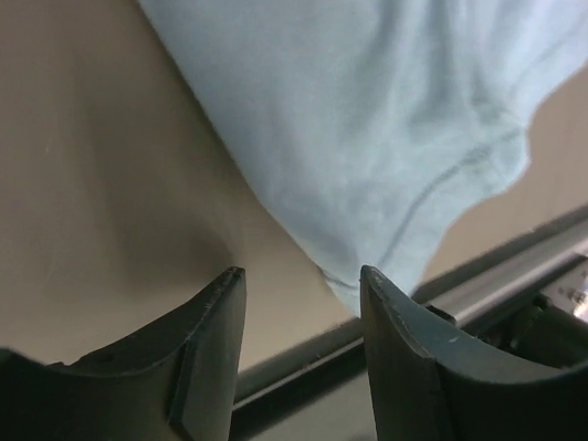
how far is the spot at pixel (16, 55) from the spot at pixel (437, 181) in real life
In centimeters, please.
About 15.6 cm, straight-line.
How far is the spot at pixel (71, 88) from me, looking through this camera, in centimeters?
The camera is 10.1 cm from the spot at pixel (71, 88).
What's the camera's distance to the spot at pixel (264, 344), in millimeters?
The depth is 176 mm.
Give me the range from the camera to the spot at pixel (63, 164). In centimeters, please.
Around 10.6 cm.
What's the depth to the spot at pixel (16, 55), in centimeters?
Estimated at 9.2 cm.
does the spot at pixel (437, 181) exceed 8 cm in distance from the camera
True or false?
true
